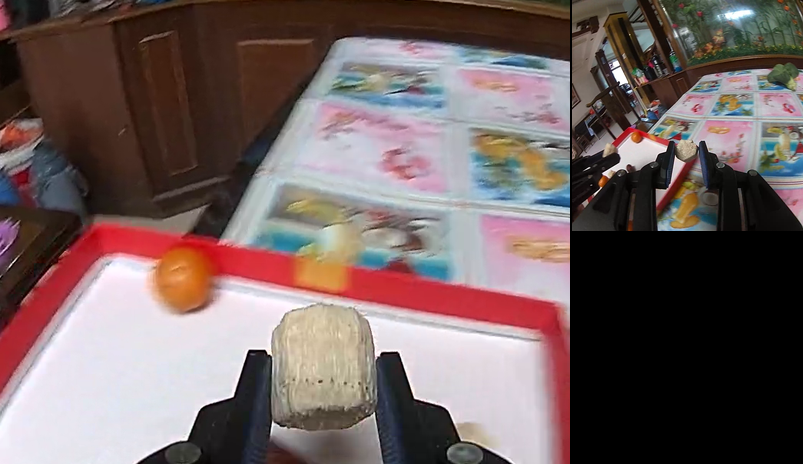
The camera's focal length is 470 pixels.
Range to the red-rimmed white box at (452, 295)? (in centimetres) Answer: 21.9
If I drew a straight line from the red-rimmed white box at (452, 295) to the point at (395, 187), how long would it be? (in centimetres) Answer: 14.1
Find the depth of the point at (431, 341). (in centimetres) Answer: 22.3
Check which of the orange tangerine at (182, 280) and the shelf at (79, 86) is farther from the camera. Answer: shelf
